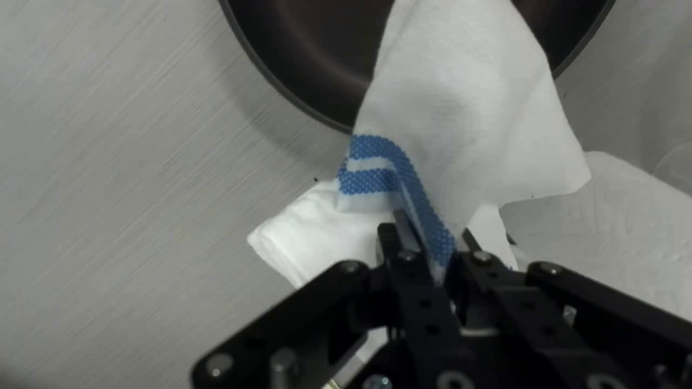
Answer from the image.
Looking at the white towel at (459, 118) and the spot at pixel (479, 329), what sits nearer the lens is the spot at pixel (479, 329).
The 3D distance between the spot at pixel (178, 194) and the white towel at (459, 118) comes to 13 in.
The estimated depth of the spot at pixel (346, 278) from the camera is 4 in.
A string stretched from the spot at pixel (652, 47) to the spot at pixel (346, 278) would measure 16 in.
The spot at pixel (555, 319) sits 4 in from the camera.
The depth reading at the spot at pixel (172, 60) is 14 in.
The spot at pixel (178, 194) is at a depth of 16 in.
